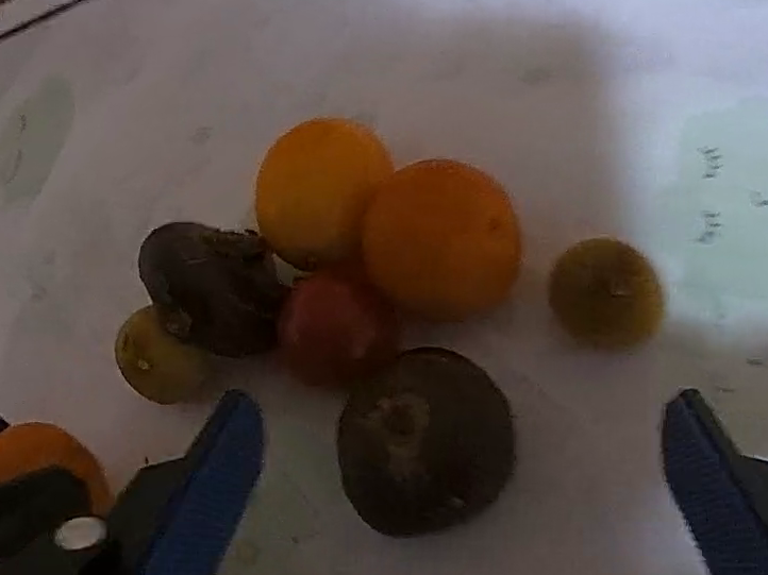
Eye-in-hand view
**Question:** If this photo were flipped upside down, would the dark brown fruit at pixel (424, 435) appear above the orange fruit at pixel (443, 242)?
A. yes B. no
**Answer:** A.

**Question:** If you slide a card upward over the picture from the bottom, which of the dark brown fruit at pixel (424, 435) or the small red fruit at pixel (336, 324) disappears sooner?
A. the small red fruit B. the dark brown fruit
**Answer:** B.

